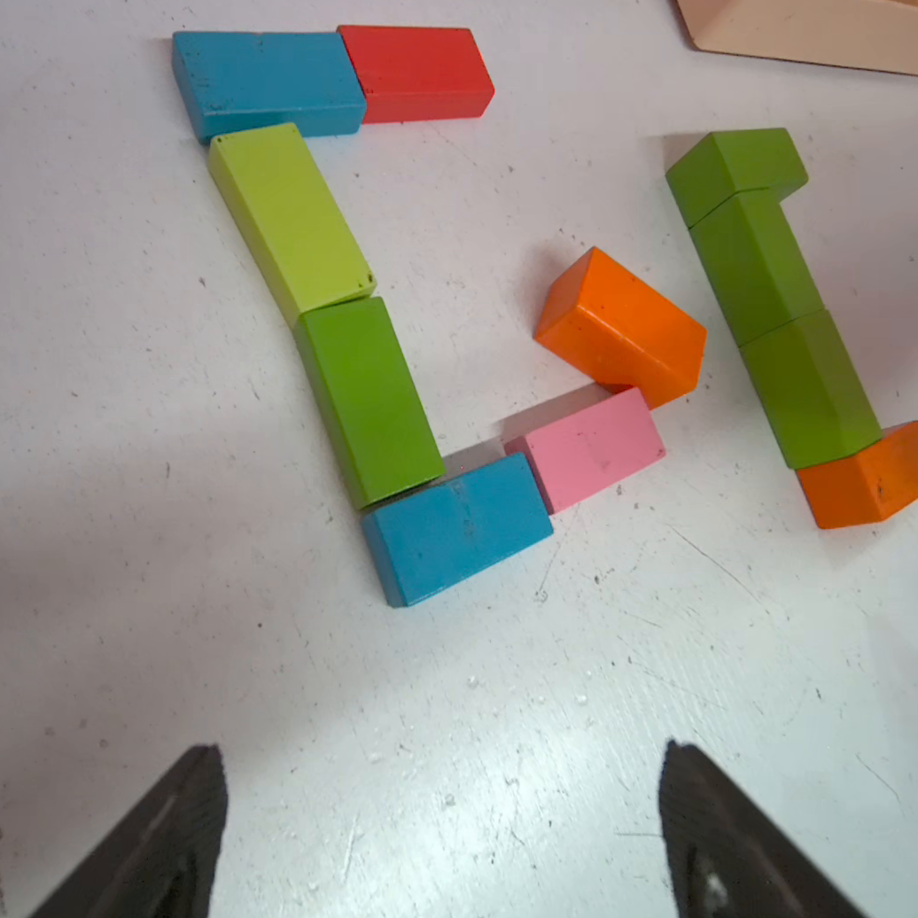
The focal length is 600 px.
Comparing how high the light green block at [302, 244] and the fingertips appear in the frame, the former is higher.
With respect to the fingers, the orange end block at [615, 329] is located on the right.
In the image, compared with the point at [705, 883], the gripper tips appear higher.
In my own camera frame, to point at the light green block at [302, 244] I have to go up.
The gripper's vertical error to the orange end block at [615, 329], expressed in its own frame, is 2.4 cm up.
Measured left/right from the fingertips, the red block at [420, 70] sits 0.7 cm to the left.
